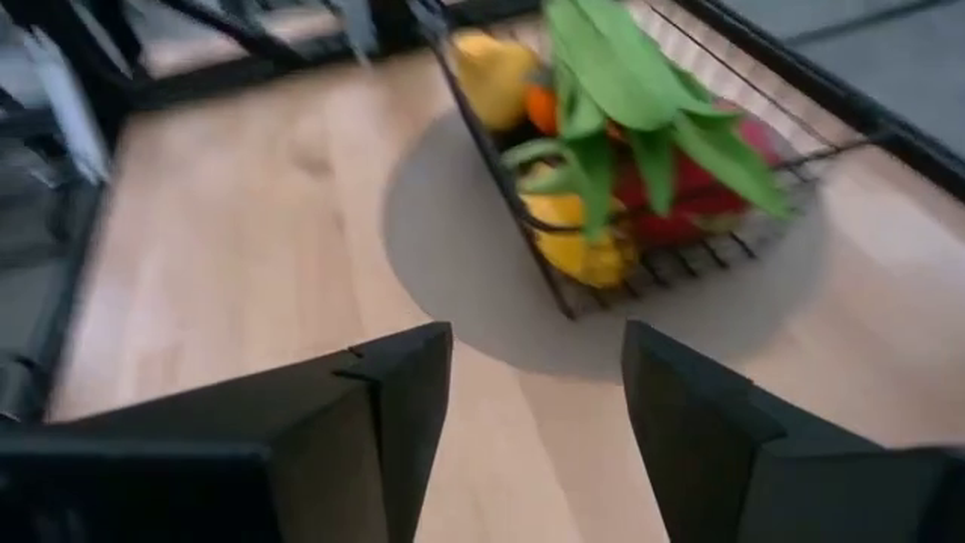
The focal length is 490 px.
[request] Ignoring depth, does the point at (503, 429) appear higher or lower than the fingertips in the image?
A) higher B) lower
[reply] B) lower
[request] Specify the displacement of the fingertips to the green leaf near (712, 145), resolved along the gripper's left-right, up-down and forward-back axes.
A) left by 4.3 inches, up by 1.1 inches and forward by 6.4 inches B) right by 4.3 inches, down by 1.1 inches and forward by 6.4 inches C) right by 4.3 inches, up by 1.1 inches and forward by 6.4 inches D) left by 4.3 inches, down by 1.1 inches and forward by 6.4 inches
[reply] C) right by 4.3 inches, up by 1.1 inches and forward by 6.4 inches
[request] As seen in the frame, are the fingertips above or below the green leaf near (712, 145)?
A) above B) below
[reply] B) below
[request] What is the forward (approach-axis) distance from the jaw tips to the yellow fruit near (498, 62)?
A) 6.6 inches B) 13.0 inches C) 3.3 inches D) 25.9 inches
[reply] B) 13.0 inches
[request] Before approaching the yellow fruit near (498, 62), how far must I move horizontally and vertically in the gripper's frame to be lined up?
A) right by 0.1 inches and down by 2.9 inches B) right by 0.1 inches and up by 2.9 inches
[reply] B) right by 0.1 inches and up by 2.9 inches
